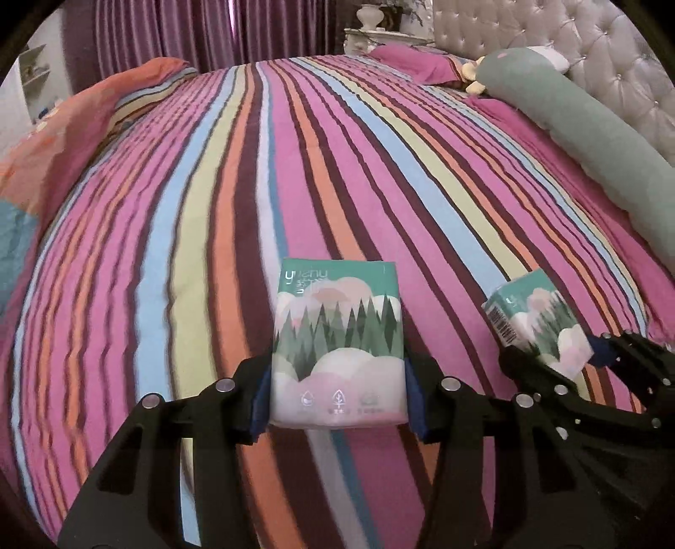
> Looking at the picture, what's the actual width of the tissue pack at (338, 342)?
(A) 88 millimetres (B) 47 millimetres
(B)
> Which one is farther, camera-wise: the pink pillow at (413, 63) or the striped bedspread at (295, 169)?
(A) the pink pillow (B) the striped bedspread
(A)
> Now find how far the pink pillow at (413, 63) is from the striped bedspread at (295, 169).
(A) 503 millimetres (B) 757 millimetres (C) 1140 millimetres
(B)
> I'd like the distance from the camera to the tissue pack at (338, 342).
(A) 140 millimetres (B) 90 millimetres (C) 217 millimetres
(B)
